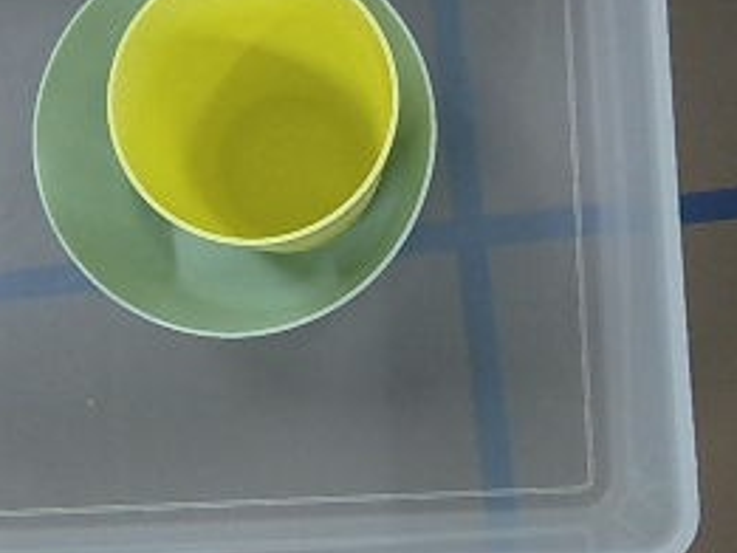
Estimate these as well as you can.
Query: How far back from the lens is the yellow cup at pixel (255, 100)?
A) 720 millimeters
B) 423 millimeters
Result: B)
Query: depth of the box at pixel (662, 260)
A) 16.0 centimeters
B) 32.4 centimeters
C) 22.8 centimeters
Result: B)
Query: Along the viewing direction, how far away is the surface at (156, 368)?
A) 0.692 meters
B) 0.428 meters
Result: B)
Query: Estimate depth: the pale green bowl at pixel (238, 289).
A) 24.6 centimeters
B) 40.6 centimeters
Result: B)
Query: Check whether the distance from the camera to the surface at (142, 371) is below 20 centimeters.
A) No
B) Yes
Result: A)
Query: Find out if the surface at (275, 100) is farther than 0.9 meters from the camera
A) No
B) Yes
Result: A)
